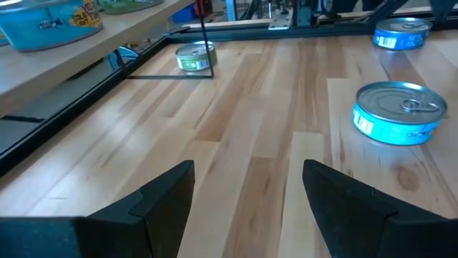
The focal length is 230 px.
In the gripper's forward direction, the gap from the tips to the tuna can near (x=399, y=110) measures 0.145 metres.
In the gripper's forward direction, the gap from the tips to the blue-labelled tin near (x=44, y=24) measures 0.111 metres.
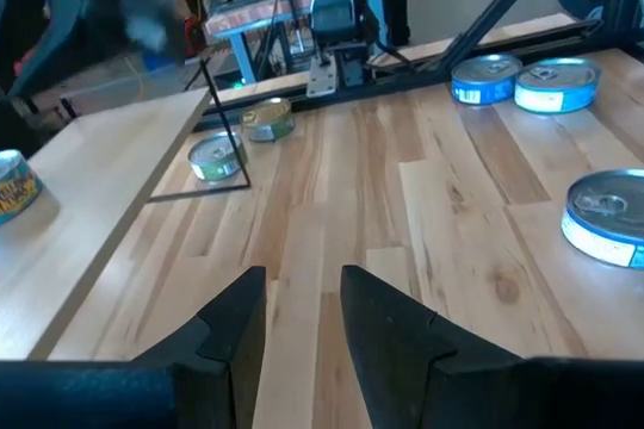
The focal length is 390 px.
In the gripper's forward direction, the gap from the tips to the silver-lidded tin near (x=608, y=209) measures 0.192 metres.
